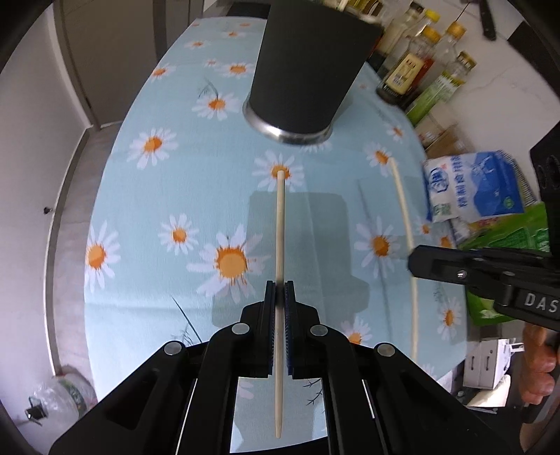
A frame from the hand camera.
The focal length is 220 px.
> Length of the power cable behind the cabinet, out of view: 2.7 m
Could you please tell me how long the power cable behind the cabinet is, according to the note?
The note gives the power cable's length as 2.7 m.
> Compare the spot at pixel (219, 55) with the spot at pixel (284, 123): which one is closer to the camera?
It looks like the spot at pixel (284, 123) is nearer.
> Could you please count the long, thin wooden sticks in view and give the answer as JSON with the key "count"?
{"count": 2}
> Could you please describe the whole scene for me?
A table is covered with a light blue cloth patterned with white and orange daisies, and a dark container with a silvery base stands near the far end. Two long, thin sticks are in view, with black gripper parts reaching in from the bottom and right. Bottles and colourful packets are gathered along the right side.
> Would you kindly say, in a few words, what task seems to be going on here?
Handling thin wooden sticks
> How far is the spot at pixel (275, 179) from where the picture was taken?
It's roughly 21.5 cm from the lens.
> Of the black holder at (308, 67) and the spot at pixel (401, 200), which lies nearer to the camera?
Should be the black holder at (308, 67).
